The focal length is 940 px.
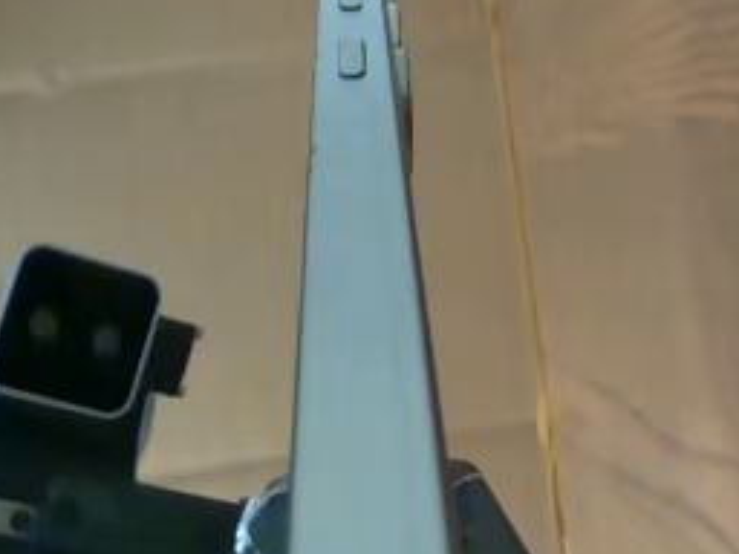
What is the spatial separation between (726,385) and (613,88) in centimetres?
20.8

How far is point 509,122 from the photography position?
886mm

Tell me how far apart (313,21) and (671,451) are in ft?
1.63

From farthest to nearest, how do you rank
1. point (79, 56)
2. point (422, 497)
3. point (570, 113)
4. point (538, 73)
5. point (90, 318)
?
point (79, 56) > point (538, 73) > point (570, 113) > point (90, 318) > point (422, 497)

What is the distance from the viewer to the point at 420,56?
2.867 ft

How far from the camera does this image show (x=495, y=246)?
90.1cm

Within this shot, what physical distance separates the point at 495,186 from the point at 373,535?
84.4cm

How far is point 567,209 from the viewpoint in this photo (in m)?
0.75

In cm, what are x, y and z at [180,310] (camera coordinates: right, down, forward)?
(-17.8, 3.0, 88.3)

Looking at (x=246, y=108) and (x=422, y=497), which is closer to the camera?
(x=422, y=497)

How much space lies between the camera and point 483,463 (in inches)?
36.31

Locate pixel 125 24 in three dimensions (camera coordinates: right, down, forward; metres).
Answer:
(-0.226, -0.234, 0.846)

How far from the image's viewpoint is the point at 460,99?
882 millimetres

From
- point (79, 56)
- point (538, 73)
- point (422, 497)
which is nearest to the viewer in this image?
point (422, 497)

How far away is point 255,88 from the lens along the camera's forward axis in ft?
2.83

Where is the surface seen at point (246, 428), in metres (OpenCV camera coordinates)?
(-0.117, 0.143, 0.903)

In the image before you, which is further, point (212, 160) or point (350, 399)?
point (212, 160)

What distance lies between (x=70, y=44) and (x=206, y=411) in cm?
36.6

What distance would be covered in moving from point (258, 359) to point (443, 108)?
295mm

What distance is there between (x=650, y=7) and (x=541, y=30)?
0.725 ft

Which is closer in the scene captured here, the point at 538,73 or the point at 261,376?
the point at 538,73

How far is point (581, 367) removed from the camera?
2.529 feet

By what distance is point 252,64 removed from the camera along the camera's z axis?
0.86 metres
